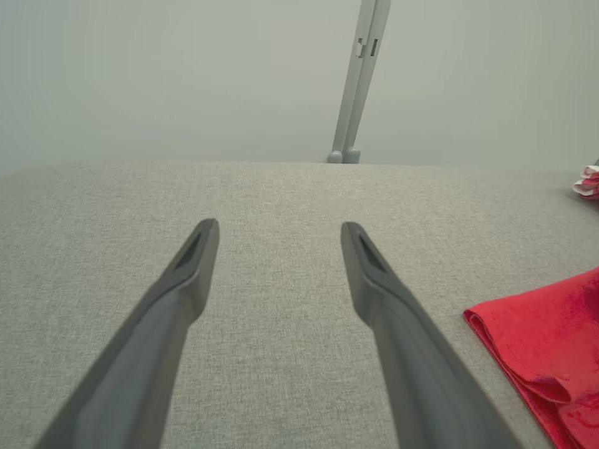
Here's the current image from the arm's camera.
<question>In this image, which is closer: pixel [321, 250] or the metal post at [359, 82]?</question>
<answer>pixel [321, 250]</answer>
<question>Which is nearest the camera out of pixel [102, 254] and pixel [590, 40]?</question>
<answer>pixel [102, 254]</answer>
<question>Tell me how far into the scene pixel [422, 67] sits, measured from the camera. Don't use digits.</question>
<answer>seventy centimetres</answer>
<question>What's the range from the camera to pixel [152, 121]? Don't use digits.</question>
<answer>sixty-three centimetres</answer>
